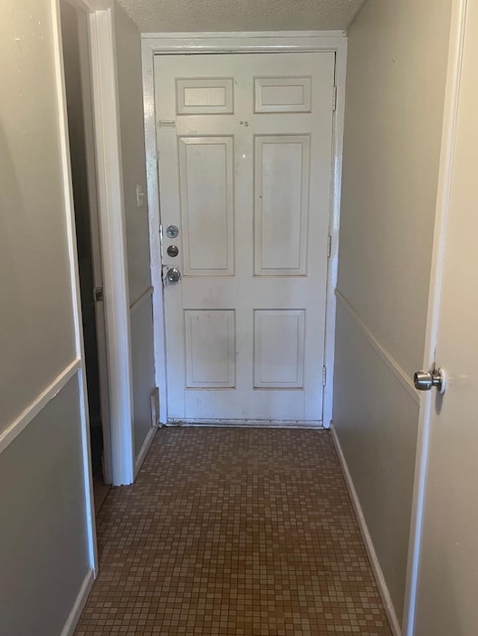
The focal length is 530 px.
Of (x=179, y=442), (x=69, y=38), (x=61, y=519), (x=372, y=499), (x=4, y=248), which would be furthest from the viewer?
(x=179, y=442)

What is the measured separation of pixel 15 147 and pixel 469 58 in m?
1.01

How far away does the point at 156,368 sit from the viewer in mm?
2998

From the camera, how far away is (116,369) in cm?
236

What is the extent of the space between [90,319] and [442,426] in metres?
2.21

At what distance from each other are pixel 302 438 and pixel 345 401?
471mm

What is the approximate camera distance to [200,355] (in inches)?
118

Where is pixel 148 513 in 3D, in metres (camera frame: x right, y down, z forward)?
(-0.39, 0.84, 2.25)

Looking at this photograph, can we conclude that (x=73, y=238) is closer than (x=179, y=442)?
Yes

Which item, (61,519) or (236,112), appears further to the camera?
(236,112)

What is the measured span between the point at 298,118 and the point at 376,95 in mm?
745

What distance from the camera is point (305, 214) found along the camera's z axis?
9.18 feet

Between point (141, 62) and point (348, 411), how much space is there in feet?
6.53

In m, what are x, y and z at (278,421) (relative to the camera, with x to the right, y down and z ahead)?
(0.23, 0.61, 3.07)

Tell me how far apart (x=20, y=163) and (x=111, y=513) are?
1.57 meters

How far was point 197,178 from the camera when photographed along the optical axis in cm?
277

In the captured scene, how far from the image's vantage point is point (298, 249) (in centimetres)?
284

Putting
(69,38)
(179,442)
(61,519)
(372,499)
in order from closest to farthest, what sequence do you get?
(61,519) → (372,499) → (69,38) → (179,442)

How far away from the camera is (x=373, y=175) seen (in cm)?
202

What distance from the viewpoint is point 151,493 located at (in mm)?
2399

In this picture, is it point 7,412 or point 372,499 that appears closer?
point 7,412

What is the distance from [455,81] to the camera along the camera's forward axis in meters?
1.15

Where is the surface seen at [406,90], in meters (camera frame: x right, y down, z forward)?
(0.49, -0.67, 1.57)
